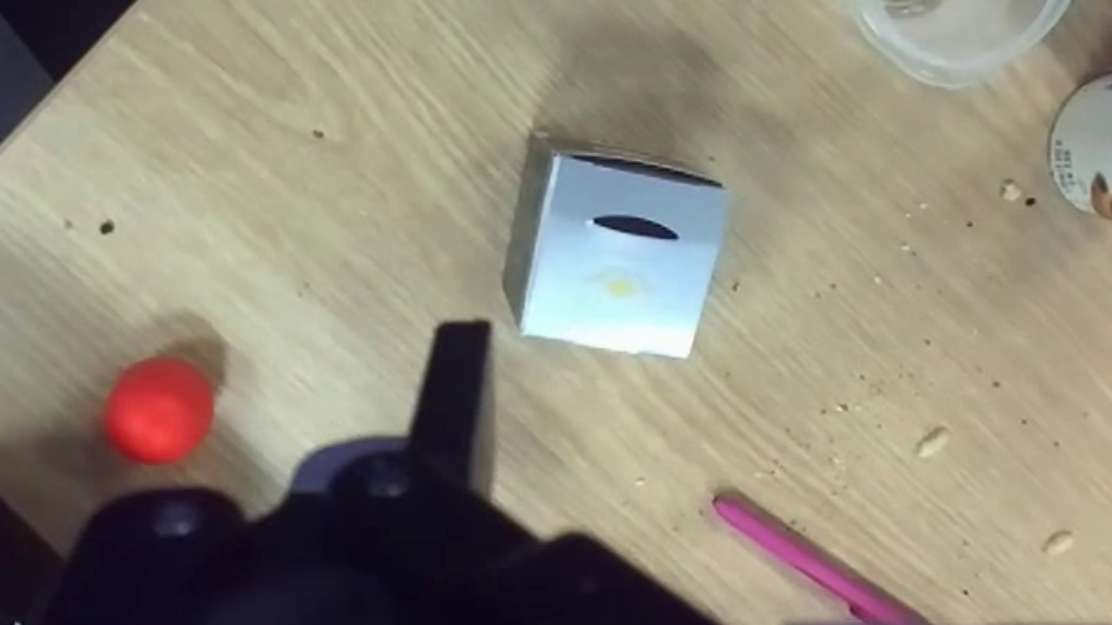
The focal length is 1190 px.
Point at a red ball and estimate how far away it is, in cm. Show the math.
Position in the image: (157, 409)
Endpoints: (159, 357), (159, 463)
Size in the image = 463 - 357 = 106 px
Physical size ≈ 4.1 cm
Distance = focal length * physical size / size in the image = 1190 * 4.1 / 106 = 46.0 cm
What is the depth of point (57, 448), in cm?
49.2
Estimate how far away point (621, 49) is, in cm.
50.6
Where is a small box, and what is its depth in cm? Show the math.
Position in the image: (621, 218)
Endpoints: (593, 345), (633, 157)
Size in the image = sqrt((633 - 593)^2 + (345 - 157)^2) = 192 px
Physical size ≈ 7.1 cm
Distance = focal length * physical size / size in the image = 1190 * 7.1 / 192 = 44.0 cm
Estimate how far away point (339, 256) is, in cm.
49.7
